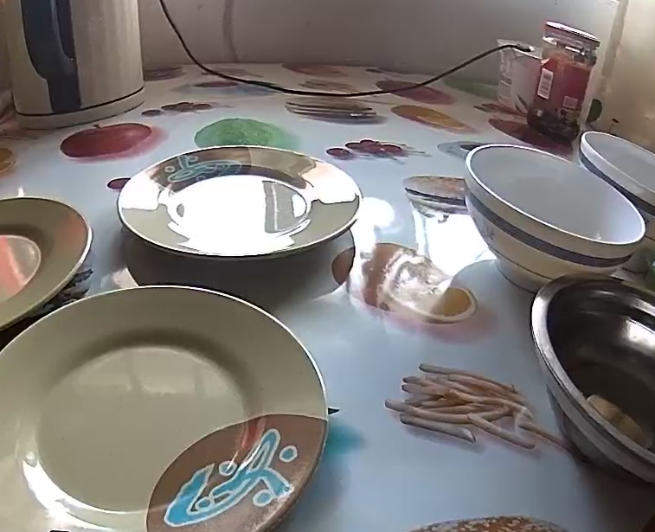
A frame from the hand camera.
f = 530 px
Operator: What's the camera depth reading for point (493, 453)?
Robot: around 20.3 centimetres
Operator: Depth of point (606, 229) from the viewer?
Robot: around 29.8 centimetres
Operator: Taking depth into account, what's the distance between point (606, 229) and point (67, 519)?
Robot: around 32.1 centimetres
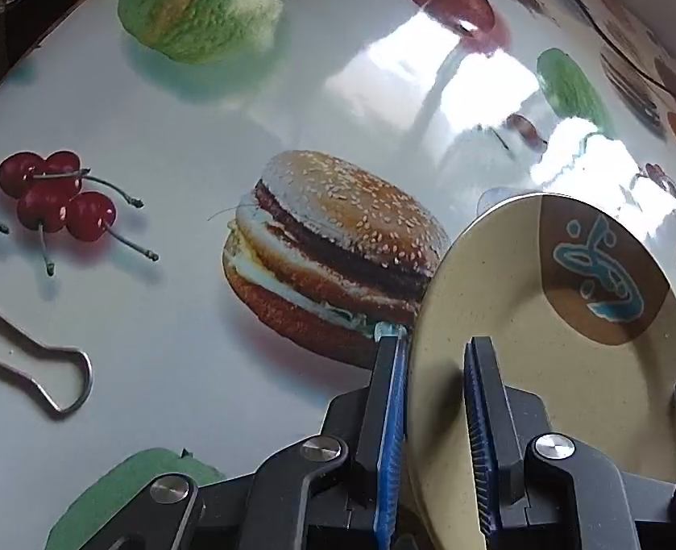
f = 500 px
Operator: What's the camera depth reading for point (219, 511)?
Robot: around 7.4 centimetres
Operator: Depth of point (160, 185) from the viewer?
Robot: around 17.0 centimetres
Operator: Taking depth into account, what's the distance between point (536, 317) and point (224, 485)?
Robot: around 11.5 centimetres
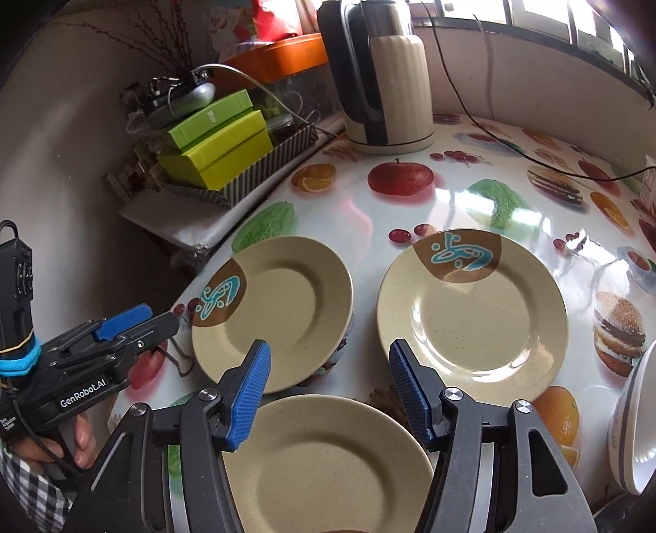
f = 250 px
Operator: What's the camera depth reading for point (490, 348)?
Robot: around 13.8 centimetres
Operator: Depth of point (447, 399) from the viewer?
Robot: around 6.8 centimetres
Operator: Taking depth into account, what's the distance between point (232, 138) and point (225, 313)?
Robot: around 28.7 centimetres
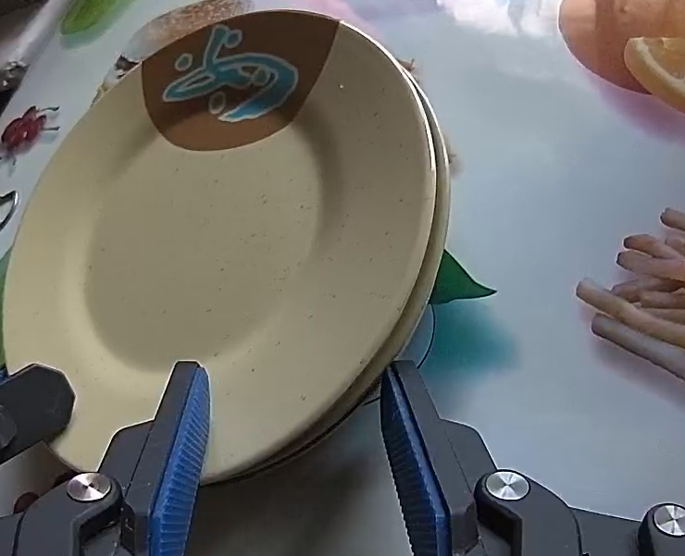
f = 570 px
Operator: What's the camera depth reading for point (532, 149)?
Robot: around 15.0 centimetres
Operator: Depth of point (249, 343) from the viewer?
Robot: around 13.7 centimetres
Operator: Taking depth into account, what's the distance between point (532, 149) and point (37, 457)?
Robot: around 19.5 centimetres
